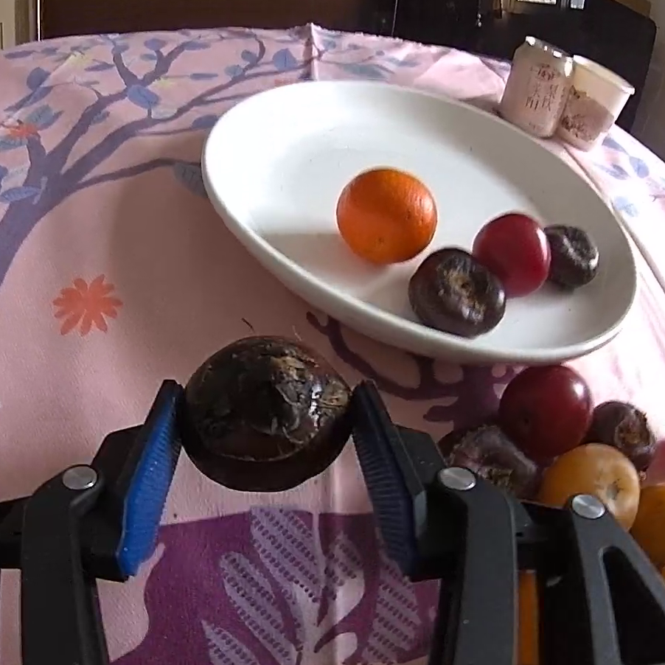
<question>In a camera frame with z pointing forward, is the z-offset from the dark fruit at (266,406) to the small red tomato at (512,246) positive or negative?</question>
<answer>positive</answer>
<question>If the small red tomato at (512,246) were pushed to the left in the image, would it end up nearer the photo's centre?</question>
<answer>yes</answer>
<question>Suppose a cable pulls the dark fruit at (266,406) and the paper cup toward the lens at the same speed. Does the dark fruit at (266,406) arrive first?</question>
<answer>yes</answer>
<question>After exchanging the two side halves of this picture, would the left half contain the paper cup?</question>
<answer>yes</answer>
<question>If the small red tomato at (512,246) were in the middle of the frame, which direction, left or right, would the camera turn to put the dark fruit at (266,406) there instead?</question>
<answer>left</answer>
<question>Sweeping your eyes across this photo in one direction, from which side, right or left, should you start so that the dark fruit at (266,406) is seen before the paper cup?</question>
<answer>left</answer>
